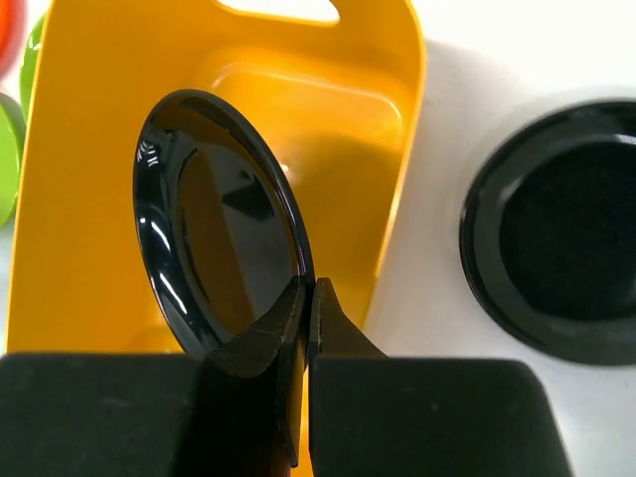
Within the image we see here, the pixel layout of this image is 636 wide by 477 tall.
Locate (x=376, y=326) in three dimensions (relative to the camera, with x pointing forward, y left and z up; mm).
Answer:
(278, -35, -65)

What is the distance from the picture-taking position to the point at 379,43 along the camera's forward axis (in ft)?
0.68

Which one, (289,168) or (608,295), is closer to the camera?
(608,295)

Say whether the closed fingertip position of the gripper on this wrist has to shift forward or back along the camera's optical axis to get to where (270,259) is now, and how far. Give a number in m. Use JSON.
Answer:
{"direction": "forward", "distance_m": 0.025}

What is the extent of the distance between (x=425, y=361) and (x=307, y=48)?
10.19 inches

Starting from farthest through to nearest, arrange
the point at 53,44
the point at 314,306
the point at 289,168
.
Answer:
the point at 289,168 > the point at 53,44 > the point at 314,306

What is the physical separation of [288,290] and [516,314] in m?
0.17

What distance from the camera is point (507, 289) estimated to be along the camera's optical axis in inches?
9.26

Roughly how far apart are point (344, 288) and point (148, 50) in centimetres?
20.4

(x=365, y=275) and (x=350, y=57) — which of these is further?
(x=365, y=275)

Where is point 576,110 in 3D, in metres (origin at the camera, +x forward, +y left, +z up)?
(0.212, -0.137, 0.069)

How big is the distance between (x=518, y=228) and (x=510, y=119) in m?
0.07

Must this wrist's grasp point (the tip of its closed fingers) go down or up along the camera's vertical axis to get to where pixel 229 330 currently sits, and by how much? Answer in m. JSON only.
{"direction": "down", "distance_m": 0.027}

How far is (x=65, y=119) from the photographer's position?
0.22m

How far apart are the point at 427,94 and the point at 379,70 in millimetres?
36

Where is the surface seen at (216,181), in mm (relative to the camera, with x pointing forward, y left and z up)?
(180, 51, 25)

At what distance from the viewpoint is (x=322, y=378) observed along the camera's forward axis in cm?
3.2

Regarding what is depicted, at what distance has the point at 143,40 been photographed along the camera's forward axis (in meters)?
0.24

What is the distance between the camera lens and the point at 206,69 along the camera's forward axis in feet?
0.95

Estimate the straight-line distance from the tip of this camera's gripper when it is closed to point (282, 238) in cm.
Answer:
2.9

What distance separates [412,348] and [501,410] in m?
0.25

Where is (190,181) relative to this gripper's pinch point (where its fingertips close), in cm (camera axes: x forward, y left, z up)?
(3.7, 5.9, 4.5)

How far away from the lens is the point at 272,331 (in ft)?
0.30

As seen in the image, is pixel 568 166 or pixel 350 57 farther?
pixel 350 57

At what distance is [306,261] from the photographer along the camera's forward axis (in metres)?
0.14

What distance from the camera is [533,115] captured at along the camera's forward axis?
23.6cm

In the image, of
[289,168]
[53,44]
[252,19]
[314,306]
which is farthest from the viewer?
[289,168]
